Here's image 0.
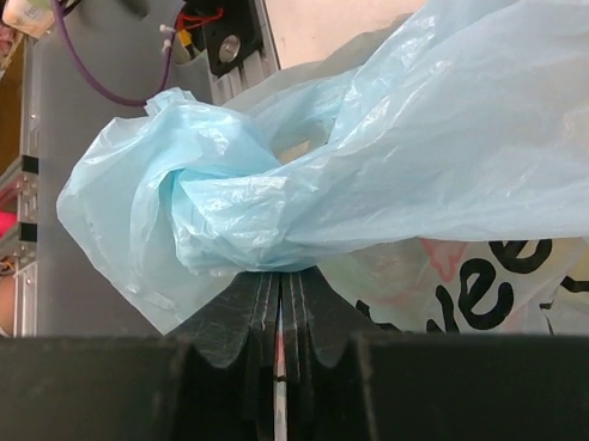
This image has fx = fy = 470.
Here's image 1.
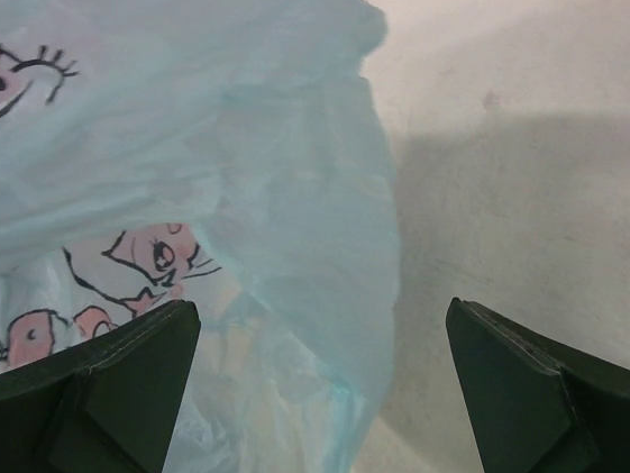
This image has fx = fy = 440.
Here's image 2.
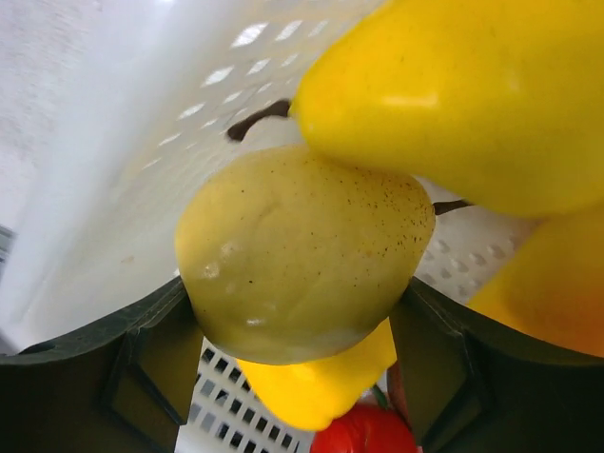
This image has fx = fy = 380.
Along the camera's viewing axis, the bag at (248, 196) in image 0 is eleven centimetres out.
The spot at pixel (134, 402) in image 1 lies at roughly ten centimetres from the camera.
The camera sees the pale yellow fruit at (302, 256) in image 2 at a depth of ten centimetres.
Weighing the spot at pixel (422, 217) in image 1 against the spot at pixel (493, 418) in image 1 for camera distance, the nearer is the spot at pixel (493, 418) in image 1.
